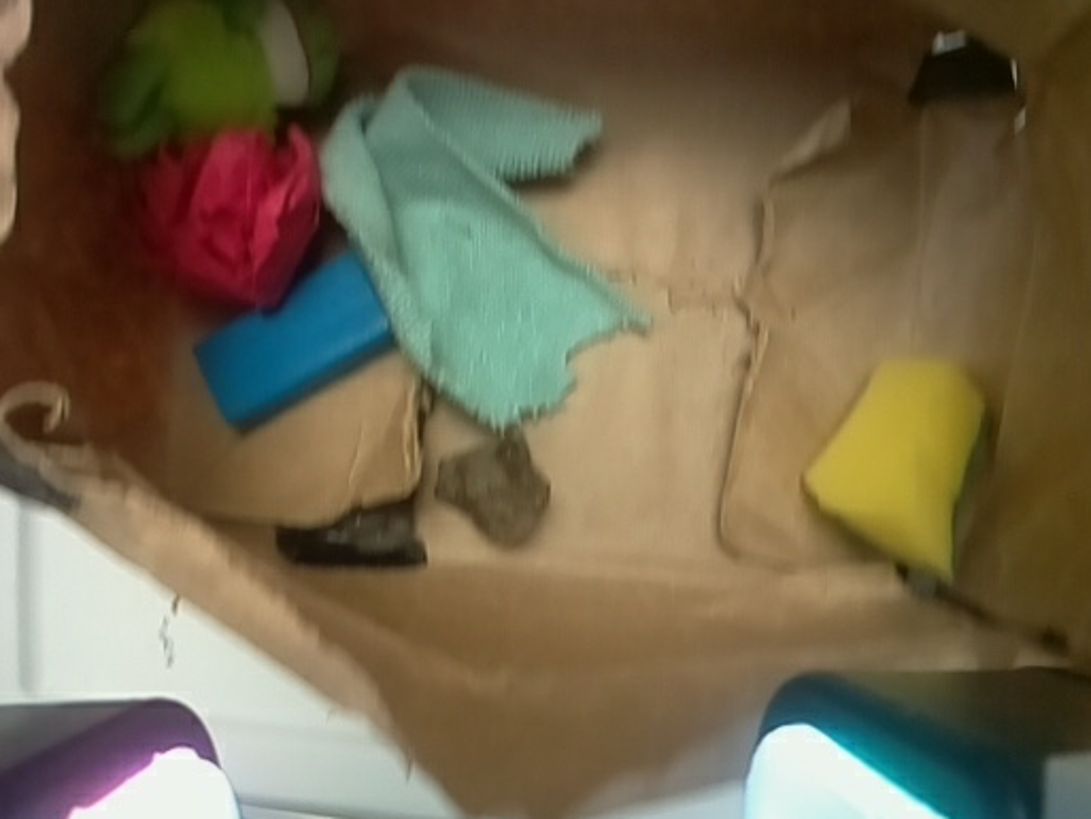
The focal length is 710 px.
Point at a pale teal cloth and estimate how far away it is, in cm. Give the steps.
Position in the image: (490, 305)
Endpoints: (416, 69), (569, 368)
Size in pixels = sqrt((569 - 416)**2 + (368 - 69)**2) = 336 px
Physical size ~ 10.4 cm
Depth = focal length * physical size / size in pixels = 710 * 10.4 / 336 = 22.0 cm
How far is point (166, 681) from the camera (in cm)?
26.0
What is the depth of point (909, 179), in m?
0.217
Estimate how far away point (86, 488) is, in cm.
10.3
